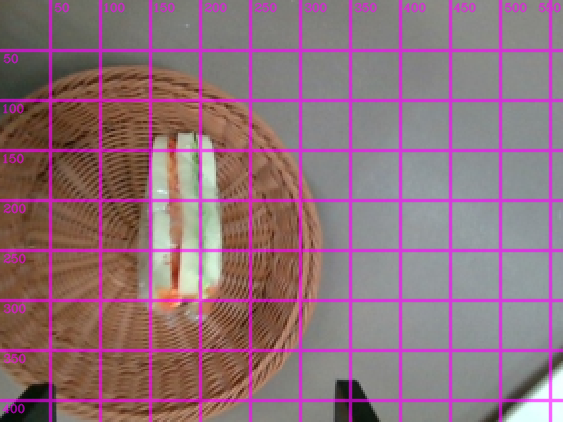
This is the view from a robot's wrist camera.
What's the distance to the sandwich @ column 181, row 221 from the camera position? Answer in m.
~0.32 meters.

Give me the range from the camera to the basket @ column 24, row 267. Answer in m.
~0.40 meters.

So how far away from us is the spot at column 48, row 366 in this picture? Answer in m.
~0.40 meters.

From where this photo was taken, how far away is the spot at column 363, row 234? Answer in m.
~0.43 meters.

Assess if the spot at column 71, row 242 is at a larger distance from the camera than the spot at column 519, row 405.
Nope.

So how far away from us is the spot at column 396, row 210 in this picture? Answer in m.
~0.43 meters.

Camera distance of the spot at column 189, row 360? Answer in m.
~0.43 meters.

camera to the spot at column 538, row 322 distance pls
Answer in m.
~0.46 meters.

